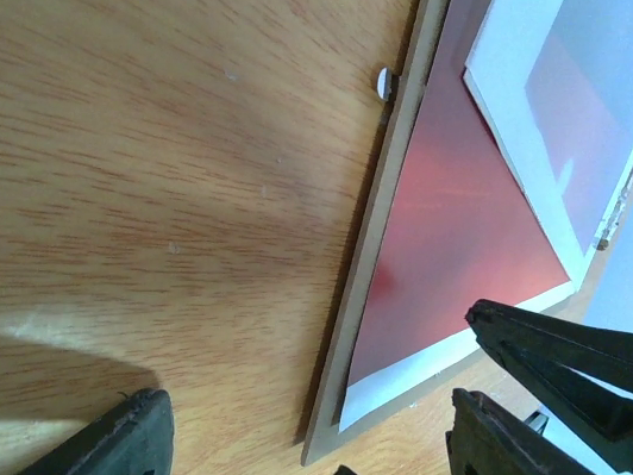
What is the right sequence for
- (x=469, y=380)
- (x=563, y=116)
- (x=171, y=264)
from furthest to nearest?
(x=469, y=380) → (x=563, y=116) → (x=171, y=264)

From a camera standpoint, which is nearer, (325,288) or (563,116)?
(325,288)

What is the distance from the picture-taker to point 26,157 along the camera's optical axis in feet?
0.207

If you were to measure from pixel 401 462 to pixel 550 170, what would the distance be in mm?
171

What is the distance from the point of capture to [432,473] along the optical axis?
29.3 centimetres

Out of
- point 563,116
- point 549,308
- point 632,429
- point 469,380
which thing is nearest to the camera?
point 632,429

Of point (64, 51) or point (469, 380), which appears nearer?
point (64, 51)

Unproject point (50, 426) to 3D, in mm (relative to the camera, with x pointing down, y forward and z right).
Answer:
(33, 78, -46)

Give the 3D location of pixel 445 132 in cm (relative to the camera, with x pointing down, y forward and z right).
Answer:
(-3.3, 14.8, 4.1)

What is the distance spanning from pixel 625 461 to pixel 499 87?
0.431 ft

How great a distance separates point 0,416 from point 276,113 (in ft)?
0.237

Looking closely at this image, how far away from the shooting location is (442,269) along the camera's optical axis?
183 mm

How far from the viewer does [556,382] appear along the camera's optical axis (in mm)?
155

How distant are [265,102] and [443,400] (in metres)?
0.215

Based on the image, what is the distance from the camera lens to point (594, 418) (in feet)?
0.503

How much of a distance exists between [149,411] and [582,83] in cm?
25.5

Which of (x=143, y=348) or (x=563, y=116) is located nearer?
(x=143, y=348)

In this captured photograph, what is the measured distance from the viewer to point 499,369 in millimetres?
339

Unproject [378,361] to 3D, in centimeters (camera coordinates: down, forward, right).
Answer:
(4.5, 16.9, 2.3)

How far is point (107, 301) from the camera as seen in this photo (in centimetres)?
8.0

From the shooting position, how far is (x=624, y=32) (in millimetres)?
274

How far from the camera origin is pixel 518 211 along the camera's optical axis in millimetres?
230
